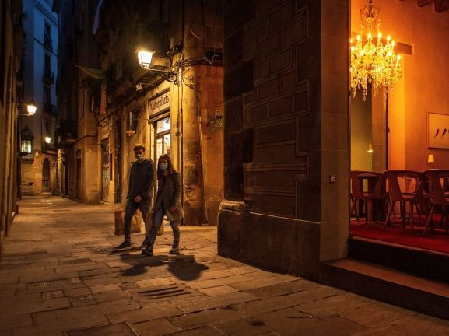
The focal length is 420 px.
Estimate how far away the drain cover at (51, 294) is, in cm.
498.4
